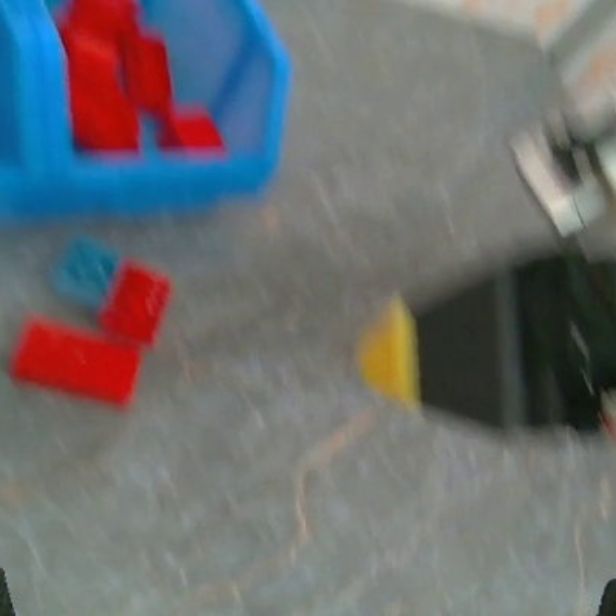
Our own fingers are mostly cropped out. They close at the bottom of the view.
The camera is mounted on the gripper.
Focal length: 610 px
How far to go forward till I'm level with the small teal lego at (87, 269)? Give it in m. 0.274 metres
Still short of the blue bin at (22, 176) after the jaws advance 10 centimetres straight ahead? yep
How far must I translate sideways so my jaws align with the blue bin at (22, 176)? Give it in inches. left: 5.9 inches
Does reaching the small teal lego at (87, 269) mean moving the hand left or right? left
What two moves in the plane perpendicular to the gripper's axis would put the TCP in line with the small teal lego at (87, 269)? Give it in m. left: 0.129 metres, then down: 0.028 metres
